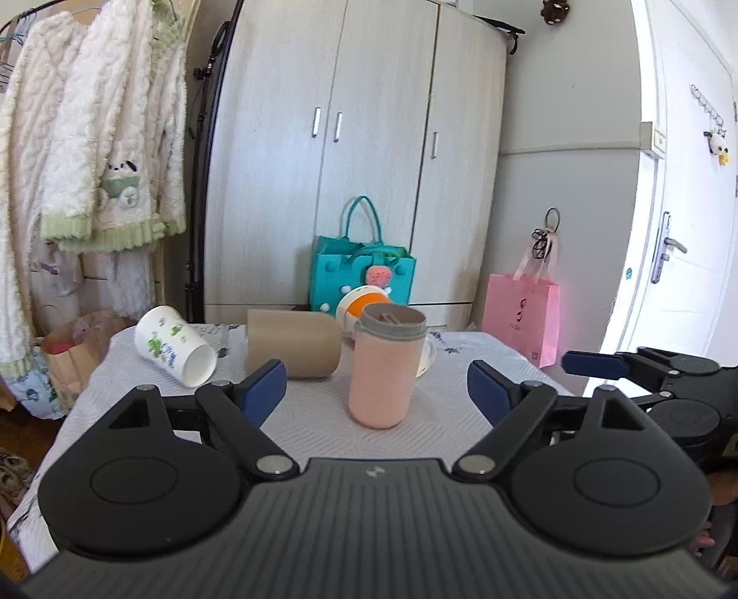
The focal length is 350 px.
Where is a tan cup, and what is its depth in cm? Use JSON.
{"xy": [293, 343], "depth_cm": 35.0}
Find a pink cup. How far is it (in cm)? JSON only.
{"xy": [385, 367], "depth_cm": 28.8}
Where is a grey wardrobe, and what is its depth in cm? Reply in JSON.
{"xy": [369, 138], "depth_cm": 105.3}
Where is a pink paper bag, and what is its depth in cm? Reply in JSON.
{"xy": [524, 313], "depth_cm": 102.9}
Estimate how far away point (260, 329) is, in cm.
33.8
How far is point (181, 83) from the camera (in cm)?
73.1
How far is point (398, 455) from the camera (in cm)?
27.8
